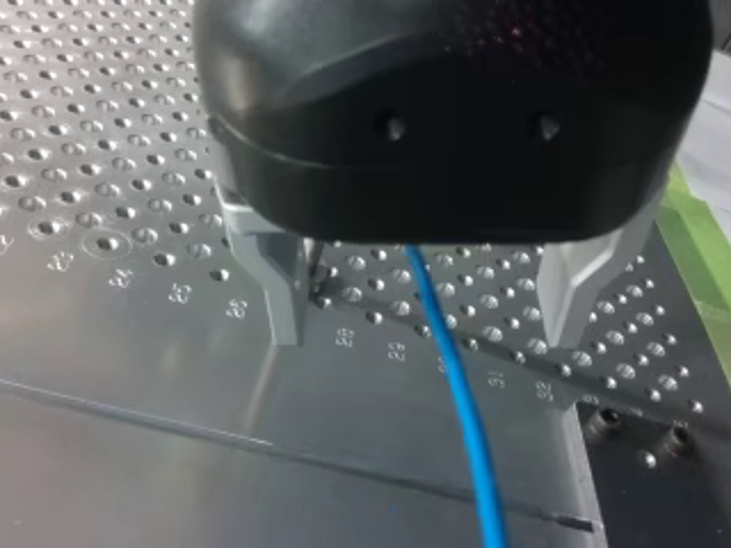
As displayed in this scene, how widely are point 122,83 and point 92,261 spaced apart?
0.420ft

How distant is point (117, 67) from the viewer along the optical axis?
13.54 inches

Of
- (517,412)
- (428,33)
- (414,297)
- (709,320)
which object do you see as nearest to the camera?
(428,33)

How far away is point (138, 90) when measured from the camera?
0.335 metres

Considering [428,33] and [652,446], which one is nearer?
[428,33]

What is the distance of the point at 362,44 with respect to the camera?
0.083m

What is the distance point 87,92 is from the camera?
1.048ft

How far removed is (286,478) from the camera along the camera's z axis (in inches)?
7.88

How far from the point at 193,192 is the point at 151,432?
120mm

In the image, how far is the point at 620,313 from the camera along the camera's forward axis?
32.0cm

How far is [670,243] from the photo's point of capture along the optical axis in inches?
15.30

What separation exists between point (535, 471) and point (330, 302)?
9.6 cm

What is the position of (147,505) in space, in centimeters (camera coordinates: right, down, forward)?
(-5.7, 6.1, 18.1)

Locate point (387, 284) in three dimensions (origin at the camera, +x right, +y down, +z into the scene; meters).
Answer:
(0.009, 0.004, 0.282)

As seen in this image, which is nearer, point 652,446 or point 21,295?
point 21,295

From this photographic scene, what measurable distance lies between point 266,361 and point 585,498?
116 millimetres

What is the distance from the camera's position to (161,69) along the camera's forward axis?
35.5 cm
